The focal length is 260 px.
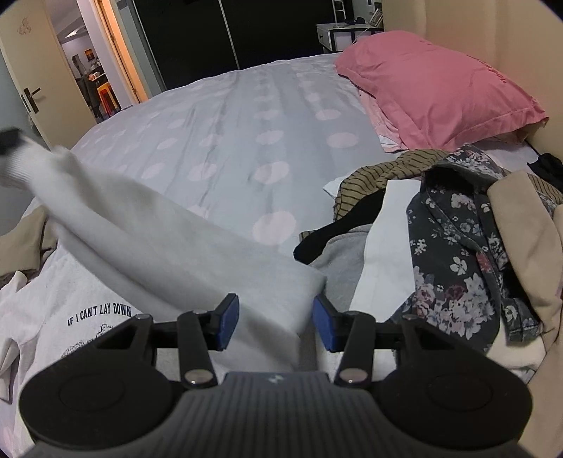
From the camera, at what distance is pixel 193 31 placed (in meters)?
1.563

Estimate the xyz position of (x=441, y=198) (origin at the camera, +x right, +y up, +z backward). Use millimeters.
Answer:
(182, 45, -252)

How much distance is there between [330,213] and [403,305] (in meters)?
0.227

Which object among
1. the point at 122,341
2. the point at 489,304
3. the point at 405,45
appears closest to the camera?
the point at 122,341

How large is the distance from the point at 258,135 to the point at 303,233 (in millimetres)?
363

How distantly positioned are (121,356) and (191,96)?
3.962ft

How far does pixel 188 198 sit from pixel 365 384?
52.4 centimetres

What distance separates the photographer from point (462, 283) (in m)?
0.188

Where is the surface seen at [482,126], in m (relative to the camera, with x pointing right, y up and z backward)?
(0.459, 0.252, -0.417)

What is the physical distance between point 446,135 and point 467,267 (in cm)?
39.1

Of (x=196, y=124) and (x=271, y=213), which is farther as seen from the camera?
(x=196, y=124)

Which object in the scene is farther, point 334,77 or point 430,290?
point 334,77

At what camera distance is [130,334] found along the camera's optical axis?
7.8 centimetres

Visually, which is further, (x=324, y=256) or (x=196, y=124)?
(x=196, y=124)

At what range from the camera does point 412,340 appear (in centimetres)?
7.2

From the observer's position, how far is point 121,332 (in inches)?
2.97

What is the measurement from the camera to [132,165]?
2.233 ft

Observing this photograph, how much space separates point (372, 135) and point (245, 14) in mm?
1863

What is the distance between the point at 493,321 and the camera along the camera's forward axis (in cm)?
15.9

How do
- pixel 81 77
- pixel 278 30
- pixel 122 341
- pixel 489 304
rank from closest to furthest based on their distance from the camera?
pixel 122 341 → pixel 489 304 → pixel 278 30 → pixel 81 77

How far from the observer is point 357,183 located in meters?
0.405

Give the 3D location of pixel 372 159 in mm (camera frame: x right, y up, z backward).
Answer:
(195, 163, -502)

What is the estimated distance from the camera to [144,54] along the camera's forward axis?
5.206 ft
